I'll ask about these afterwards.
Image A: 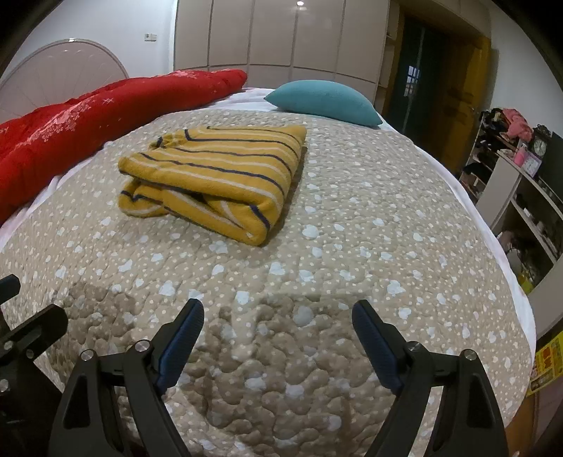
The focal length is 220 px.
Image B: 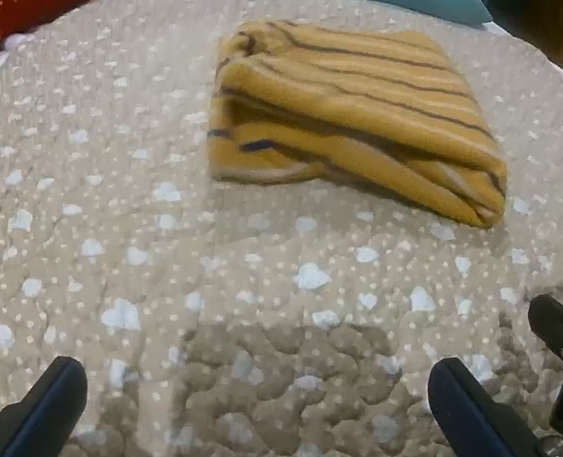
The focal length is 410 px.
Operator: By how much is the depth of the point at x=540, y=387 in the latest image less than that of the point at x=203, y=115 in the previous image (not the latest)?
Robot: 36.3 cm
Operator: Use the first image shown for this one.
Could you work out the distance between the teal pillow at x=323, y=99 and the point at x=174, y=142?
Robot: 60.8 cm
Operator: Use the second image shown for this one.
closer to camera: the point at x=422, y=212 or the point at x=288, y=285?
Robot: the point at x=288, y=285
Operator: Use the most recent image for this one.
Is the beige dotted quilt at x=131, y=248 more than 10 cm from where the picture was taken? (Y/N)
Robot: Y
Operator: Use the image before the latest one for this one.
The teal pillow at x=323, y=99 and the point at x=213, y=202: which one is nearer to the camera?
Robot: the point at x=213, y=202
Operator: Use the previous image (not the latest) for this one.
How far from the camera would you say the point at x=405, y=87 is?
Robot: 203.8 cm
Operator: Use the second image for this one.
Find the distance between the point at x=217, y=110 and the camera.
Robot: 25.4 cm
